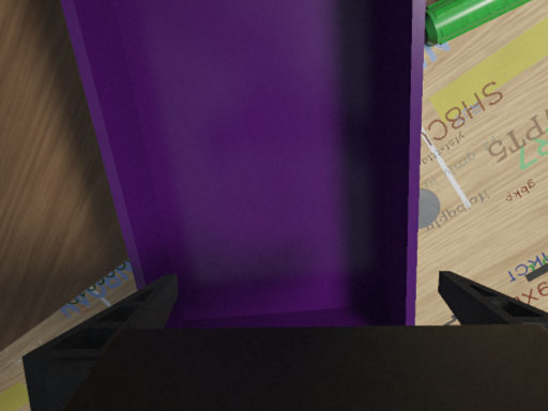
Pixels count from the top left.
The coin at [427, 208] has a depth from the camera of 9.7 inches.
Straight-line distance, the tray at [262, 152] to the coin at [427, 208]: 4.0 inches.
The 3D distance between the point at [359, 196] and the point at [70, 151] comes to 6.4 inches.
Seen from the camera, the point at [384, 100] lies at a depth of 8.7 inches.
The distance between the lens and the point at [70, 151] is 9.3 inches.
A string stretched from the point at [62, 182] to the point at [384, 100] would measure 7.2 inches.
